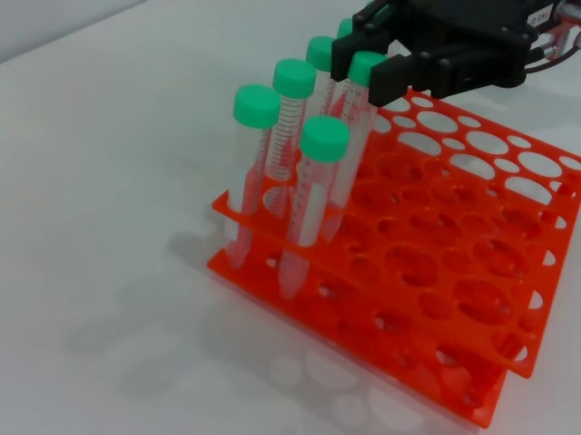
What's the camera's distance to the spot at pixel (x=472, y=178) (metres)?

0.352

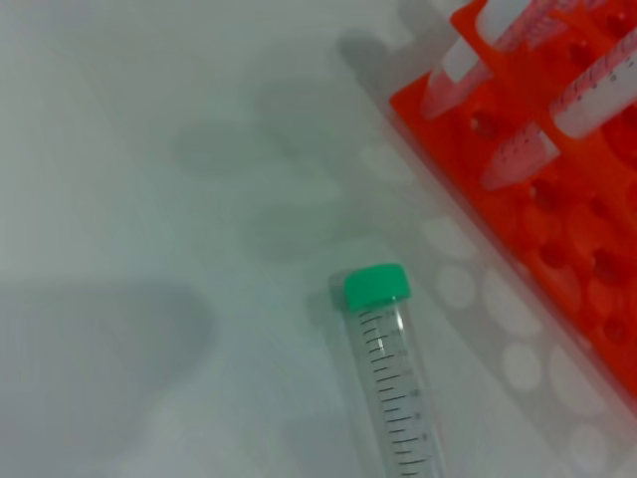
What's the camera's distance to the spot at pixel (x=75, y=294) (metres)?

0.175

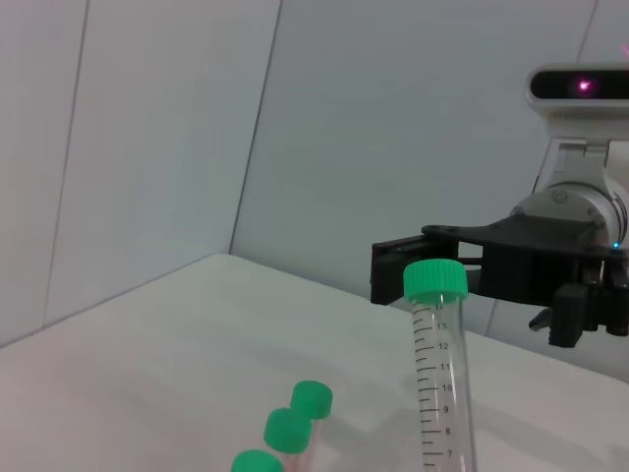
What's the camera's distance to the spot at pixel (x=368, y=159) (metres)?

0.810

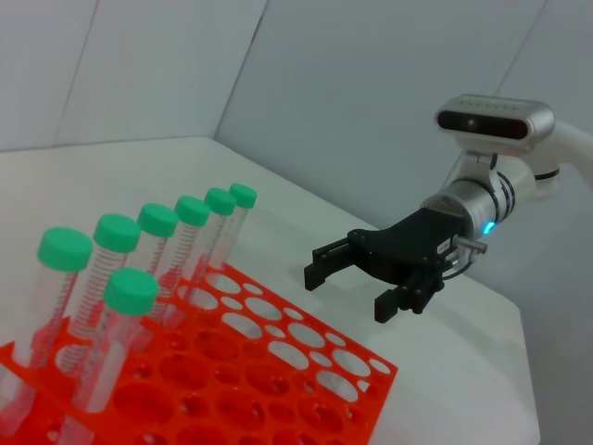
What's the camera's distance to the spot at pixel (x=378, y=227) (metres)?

0.940

